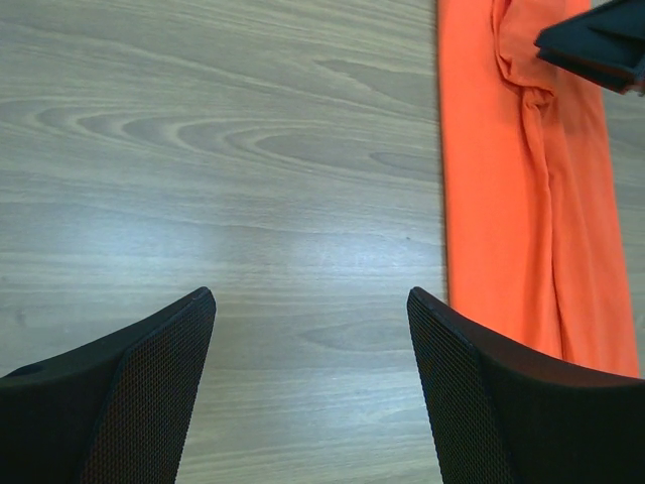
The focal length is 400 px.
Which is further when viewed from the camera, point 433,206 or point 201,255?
point 433,206

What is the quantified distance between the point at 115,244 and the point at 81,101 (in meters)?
0.100

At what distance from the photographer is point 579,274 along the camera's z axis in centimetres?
39.0

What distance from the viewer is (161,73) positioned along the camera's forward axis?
283mm

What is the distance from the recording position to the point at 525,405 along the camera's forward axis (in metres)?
0.064

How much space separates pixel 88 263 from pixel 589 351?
44.7 cm

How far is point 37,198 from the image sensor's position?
0.829ft

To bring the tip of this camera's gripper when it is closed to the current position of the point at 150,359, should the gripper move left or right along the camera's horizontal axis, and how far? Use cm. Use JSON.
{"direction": "left", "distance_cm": 3.7}

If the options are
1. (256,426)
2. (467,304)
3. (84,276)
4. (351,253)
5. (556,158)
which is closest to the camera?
(84,276)

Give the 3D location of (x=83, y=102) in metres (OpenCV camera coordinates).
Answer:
(-0.165, -0.098, 0.266)

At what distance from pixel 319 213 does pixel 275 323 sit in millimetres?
91

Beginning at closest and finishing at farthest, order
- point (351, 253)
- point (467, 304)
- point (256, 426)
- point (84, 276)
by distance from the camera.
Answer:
point (84, 276)
point (256, 426)
point (351, 253)
point (467, 304)

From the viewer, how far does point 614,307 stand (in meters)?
0.405

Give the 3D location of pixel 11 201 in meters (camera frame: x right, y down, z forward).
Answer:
(-0.199, -0.029, 0.248)

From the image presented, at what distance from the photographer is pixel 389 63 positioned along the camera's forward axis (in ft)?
1.133

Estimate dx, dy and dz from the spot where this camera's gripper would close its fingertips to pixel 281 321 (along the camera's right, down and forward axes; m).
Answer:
(-0.026, 0.037, 0.146)

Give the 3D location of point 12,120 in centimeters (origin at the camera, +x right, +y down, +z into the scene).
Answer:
(-20.2, -8.2, 25.2)

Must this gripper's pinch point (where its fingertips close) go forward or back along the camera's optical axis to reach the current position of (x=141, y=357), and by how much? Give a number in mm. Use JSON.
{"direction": "back", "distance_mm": 57}

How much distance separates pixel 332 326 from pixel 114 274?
159 mm

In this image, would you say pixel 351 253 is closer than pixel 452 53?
Yes

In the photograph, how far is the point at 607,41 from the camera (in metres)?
0.299

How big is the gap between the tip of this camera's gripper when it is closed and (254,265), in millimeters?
151

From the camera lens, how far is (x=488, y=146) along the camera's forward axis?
0.361 m

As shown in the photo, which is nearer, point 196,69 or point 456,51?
point 196,69

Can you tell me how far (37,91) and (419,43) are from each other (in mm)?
305

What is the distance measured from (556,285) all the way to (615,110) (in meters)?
0.220

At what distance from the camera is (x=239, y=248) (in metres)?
0.290
